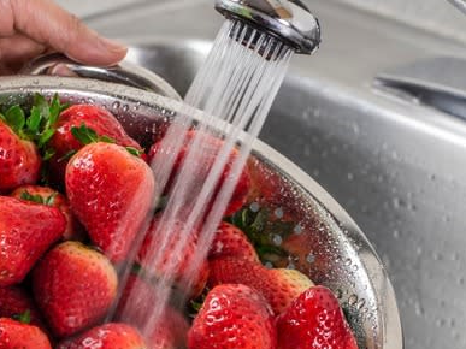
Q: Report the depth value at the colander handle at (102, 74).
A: 89.5 centimeters.
